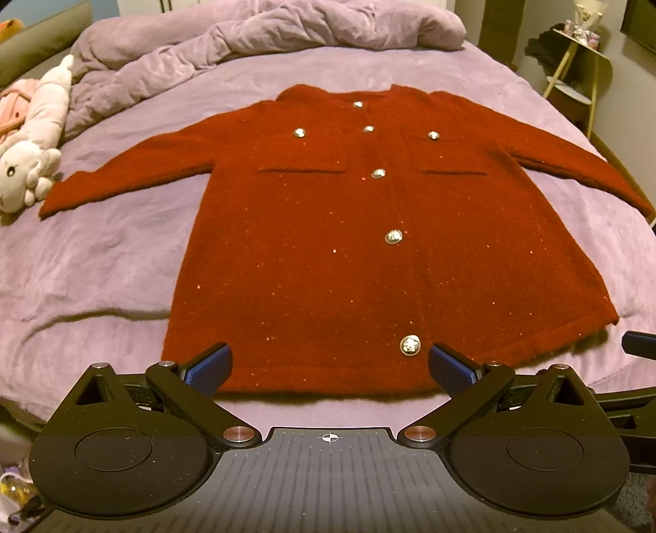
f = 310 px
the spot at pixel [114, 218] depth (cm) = 37
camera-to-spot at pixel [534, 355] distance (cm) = 24
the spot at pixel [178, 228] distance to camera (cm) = 35
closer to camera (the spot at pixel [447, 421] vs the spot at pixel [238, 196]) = spot at pixel [447, 421]
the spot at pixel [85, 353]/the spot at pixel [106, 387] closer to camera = spot at pixel [106, 387]
